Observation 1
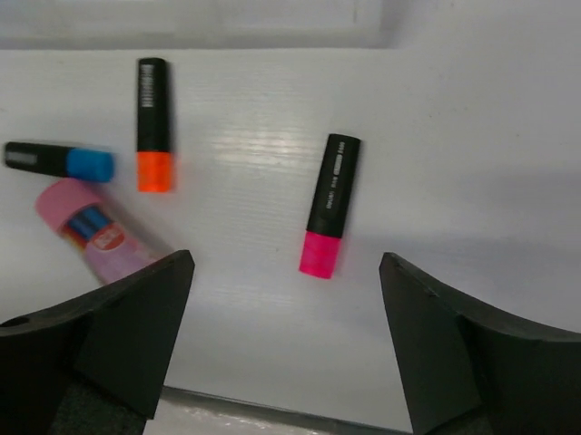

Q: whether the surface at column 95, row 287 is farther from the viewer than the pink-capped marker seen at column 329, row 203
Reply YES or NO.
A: YES
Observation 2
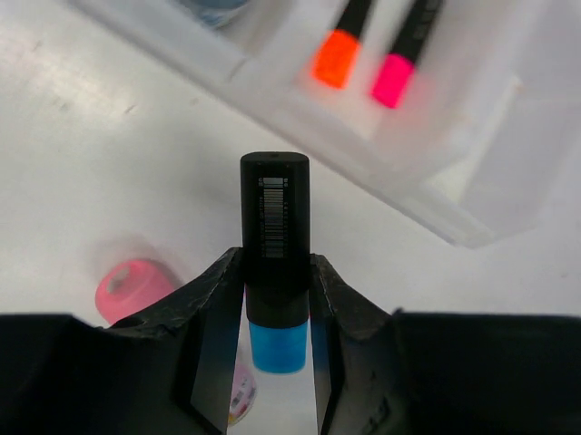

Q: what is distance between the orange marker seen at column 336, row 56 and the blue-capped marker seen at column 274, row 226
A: Approximately 16.8 cm
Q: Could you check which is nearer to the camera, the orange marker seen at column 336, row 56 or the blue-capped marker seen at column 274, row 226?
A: The blue-capped marker
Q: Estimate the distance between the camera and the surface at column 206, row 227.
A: Approximately 25.5 cm
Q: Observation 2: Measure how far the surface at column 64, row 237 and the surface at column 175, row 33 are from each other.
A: Approximately 14.1 cm
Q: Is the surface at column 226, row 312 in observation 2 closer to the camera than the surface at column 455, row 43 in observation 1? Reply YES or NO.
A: YES
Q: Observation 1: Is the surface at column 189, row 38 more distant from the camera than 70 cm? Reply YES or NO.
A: NO
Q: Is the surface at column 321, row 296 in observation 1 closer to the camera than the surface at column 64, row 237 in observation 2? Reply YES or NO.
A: NO
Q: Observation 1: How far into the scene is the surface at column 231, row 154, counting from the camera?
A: Approximately 27.9 cm
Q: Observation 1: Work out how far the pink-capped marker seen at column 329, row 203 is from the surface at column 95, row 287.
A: Approximately 22.8 cm
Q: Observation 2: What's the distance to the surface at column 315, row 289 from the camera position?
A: Approximately 10.7 cm
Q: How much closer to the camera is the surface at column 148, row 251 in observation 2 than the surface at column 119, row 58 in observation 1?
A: 4.6 cm
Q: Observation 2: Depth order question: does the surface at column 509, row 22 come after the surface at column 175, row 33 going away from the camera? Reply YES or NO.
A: YES
